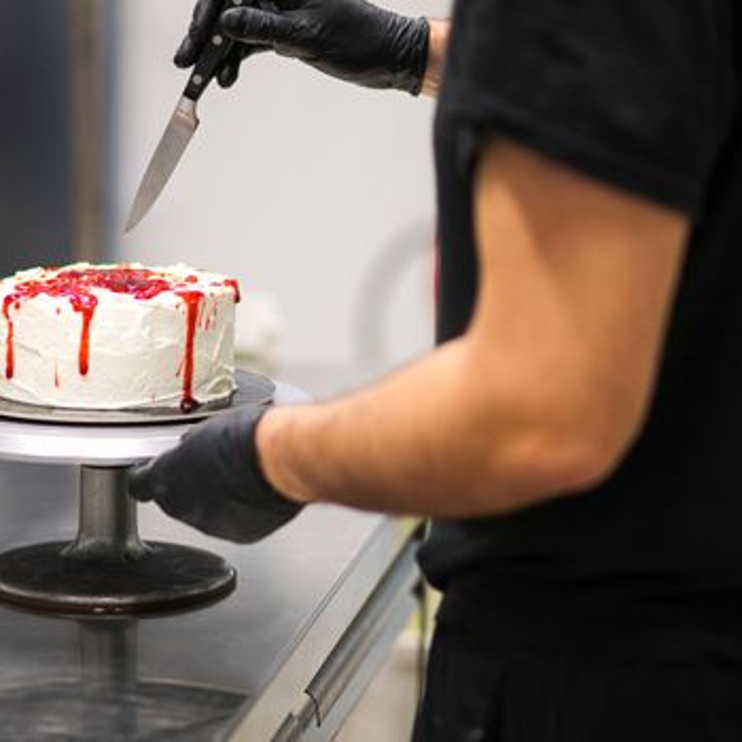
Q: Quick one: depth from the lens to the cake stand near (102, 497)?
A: Estimated at 201.4 cm.
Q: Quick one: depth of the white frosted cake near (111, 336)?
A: Estimated at 197.6 cm.
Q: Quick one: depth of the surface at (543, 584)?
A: Estimated at 167.1 cm.
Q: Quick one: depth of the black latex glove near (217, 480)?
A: Estimated at 171.3 cm.
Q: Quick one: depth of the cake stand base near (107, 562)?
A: Estimated at 203.1 cm.
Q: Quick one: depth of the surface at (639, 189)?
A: Estimated at 146.9 cm.
